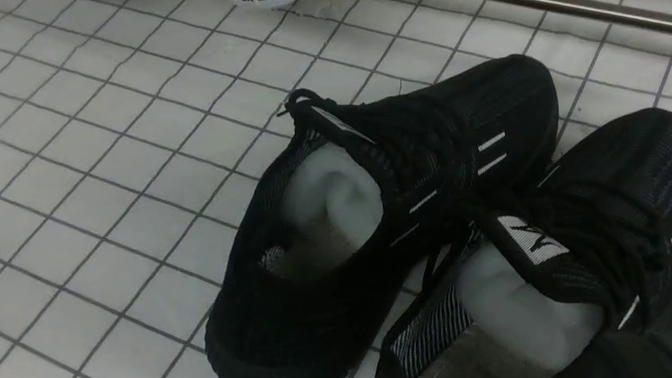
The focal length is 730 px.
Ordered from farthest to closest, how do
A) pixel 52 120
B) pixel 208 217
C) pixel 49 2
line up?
pixel 49 2 → pixel 52 120 → pixel 208 217

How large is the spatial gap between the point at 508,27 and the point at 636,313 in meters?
0.29

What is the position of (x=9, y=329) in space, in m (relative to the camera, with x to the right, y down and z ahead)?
(-0.202, 0.087, 0.453)

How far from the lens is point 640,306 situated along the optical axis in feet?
1.07

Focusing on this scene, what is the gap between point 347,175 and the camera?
0.37 meters

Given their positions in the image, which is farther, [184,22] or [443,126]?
[184,22]

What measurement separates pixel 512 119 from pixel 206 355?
8.52 inches

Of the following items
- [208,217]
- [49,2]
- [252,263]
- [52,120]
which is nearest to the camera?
[252,263]

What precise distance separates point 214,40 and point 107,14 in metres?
0.12

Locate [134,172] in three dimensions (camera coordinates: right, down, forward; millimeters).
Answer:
(-145, -12, 528)

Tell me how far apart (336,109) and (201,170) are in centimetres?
16.2

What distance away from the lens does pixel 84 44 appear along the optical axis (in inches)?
25.05

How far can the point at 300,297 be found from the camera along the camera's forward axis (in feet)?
1.14

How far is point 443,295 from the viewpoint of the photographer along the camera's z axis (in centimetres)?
34.3

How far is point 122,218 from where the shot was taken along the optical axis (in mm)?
503

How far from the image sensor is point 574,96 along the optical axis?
496 millimetres

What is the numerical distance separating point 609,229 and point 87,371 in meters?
0.30

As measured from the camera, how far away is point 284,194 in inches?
14.97

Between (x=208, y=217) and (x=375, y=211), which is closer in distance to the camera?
(x=375, y=211)

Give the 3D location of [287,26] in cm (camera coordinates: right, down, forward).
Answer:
(-4.0, -13.3, 60.4)

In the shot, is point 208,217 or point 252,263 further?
point 208,217

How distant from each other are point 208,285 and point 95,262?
0.09 m

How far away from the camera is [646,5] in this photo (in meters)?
0.55
